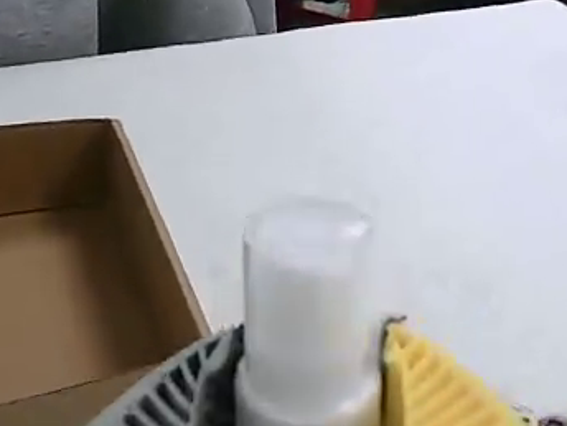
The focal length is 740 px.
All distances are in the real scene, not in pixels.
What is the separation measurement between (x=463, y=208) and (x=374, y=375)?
13.57 inches

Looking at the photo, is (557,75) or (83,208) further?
(557,75)

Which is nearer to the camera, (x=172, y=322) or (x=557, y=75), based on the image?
(x=172, y=322)

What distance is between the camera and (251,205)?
0.429 meters

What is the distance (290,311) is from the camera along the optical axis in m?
0.105

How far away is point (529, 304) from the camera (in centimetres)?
38.6

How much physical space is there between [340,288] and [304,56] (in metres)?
0.489

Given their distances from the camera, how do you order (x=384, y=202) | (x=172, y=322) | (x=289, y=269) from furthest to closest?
(x=384, y=202)
(x=172, y=322)
(x=289, y=269)

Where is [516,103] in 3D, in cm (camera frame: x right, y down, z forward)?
(17.8, -8.3, 55.6)

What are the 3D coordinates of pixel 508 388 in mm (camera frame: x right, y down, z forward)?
(104, 81, 340)

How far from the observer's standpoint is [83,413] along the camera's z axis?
271mm

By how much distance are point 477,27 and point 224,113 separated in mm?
275

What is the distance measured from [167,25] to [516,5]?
0.327 meters

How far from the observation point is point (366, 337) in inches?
4.39

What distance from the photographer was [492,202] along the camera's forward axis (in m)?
0.455

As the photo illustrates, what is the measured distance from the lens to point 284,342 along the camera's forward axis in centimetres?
10.7

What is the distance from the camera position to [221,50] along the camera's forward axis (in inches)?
22.44
